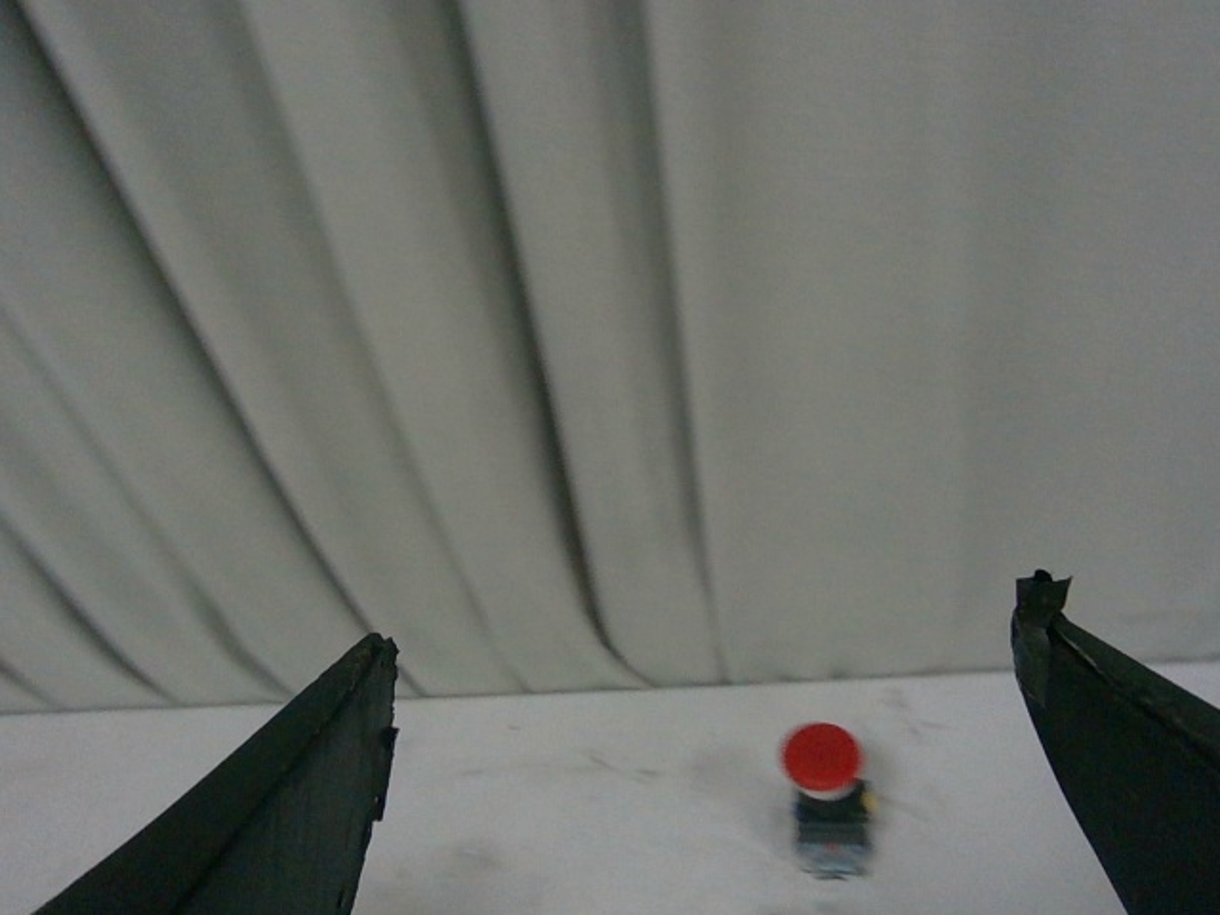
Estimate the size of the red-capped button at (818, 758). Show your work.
Real size ≈ 3.6 cm
Opposite edges: (782, 758), (862, 758)
Size in pixels = 862 - 782 = 80 px
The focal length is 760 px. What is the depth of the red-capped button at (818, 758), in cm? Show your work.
Distance = focal length * real size / size in pixels = 760 * 3.6 / 80 = 34.2 cm
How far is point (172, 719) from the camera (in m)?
0.61
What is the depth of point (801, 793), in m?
0.36
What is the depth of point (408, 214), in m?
0.32
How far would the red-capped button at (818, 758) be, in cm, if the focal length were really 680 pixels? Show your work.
Distance = focal length * real size / size in pixels = 680 * 3.6 / 80 = 30.6 cm
